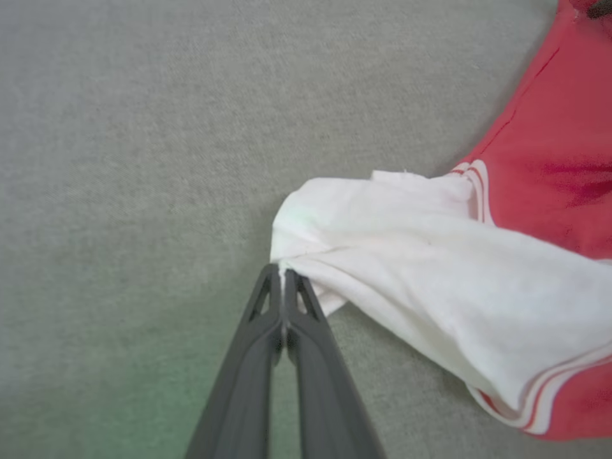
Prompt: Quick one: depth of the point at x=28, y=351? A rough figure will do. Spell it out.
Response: Eleven centimetres

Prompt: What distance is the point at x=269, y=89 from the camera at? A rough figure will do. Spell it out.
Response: Seventeen centimetres

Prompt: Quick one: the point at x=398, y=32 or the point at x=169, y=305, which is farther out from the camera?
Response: The point at x=398, y=32

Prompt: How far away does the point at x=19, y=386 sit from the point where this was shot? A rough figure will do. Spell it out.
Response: Eleven centimetres

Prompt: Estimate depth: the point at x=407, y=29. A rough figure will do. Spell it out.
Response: Twenty centimetres

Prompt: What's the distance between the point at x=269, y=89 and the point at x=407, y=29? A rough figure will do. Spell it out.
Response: Ten centimetres

